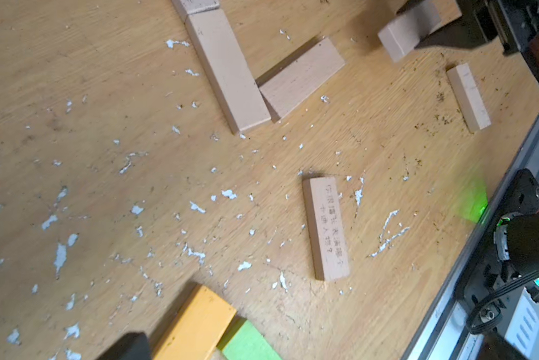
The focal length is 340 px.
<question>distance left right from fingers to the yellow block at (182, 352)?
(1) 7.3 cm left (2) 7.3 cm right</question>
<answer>(1)</answer>
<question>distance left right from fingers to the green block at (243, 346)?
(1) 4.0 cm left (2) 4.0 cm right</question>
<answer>(1)</answer>
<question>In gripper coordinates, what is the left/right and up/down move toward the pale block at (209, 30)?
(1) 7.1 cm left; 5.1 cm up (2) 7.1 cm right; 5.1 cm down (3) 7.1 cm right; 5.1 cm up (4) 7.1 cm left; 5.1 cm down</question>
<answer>(1)</answer>
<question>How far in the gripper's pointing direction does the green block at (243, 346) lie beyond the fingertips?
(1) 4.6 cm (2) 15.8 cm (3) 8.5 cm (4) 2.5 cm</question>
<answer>(3)</answer>
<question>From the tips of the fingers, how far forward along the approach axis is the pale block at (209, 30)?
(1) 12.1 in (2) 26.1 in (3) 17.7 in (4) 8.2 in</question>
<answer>(4)</answer>
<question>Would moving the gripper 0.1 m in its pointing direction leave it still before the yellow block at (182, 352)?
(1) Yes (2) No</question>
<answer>(2)</answer>
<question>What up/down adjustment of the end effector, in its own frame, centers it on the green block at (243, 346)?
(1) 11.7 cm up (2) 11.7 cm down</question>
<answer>(2)</answer>
